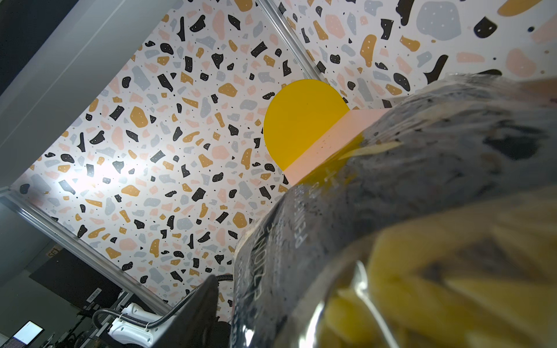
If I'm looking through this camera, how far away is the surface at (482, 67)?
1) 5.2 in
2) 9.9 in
2) 9.9 in
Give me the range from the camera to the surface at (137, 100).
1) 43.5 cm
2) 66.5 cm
2) 66.5 cm
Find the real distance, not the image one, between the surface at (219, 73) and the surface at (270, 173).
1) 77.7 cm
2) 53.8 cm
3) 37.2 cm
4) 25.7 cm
3) 37.2 cm
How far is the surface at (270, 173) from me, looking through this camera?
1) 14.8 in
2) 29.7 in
2) 29.7 in
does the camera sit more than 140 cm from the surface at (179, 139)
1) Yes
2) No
2) No
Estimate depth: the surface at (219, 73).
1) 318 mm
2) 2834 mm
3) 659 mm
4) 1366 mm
3) 659 mm
